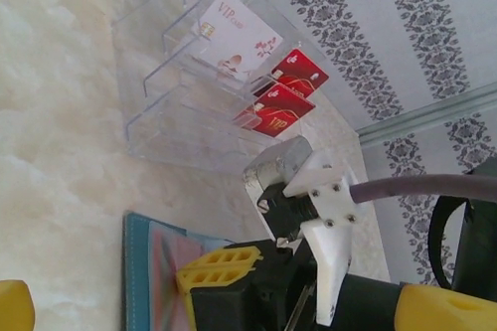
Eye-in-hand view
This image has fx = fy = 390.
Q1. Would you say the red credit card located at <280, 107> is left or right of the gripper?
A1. right

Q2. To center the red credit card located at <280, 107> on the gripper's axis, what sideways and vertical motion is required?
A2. 2.4 inches to the right, then 1.7 inches down

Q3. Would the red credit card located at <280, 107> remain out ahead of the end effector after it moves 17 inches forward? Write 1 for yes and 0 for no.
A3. 0

